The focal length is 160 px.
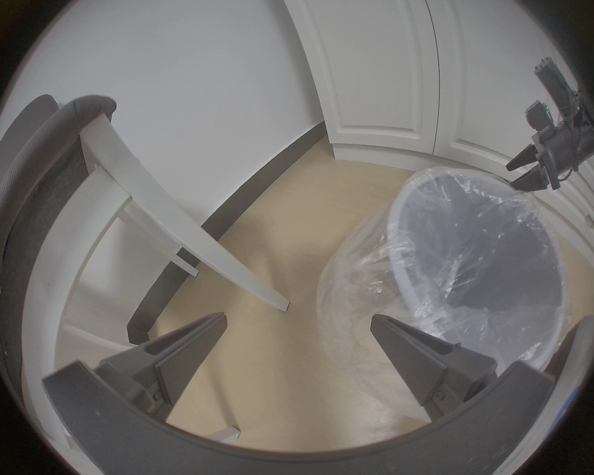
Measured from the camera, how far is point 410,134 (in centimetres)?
39.3

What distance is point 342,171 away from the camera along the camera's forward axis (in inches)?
24.18

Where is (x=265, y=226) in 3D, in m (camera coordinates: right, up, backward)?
(-0.108, 0.038, -0.550)

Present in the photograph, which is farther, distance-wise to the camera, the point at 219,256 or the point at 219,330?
the point at 219,256

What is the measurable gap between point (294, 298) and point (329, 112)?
64.0 centimetres

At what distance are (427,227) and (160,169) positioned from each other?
623mm

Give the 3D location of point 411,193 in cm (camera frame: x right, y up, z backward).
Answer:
(12.4, 4.8, -14.6)

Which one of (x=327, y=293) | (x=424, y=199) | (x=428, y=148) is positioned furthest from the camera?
(x=428, y=148)

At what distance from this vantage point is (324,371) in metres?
0.25

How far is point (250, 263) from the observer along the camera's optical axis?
1.543 ft

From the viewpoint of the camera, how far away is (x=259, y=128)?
56.4cm

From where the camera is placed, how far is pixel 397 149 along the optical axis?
1.538ft

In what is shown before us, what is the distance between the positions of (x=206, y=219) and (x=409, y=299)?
60.9 cm

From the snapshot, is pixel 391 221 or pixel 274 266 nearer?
pixel 391 221

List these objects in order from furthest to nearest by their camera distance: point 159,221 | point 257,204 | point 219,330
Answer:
point 257,204, point 159,221, point 219,330

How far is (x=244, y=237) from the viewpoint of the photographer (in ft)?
1.81

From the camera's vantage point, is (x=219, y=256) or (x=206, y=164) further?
(x=206, y=164)

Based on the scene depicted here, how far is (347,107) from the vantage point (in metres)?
0.45

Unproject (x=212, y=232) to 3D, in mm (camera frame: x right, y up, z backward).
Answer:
(-317, 20, -562)

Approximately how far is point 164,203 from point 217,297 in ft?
1.29

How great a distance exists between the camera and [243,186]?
60.8 cm

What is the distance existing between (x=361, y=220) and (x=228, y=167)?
0.50m

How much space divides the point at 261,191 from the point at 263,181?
48 millimetres
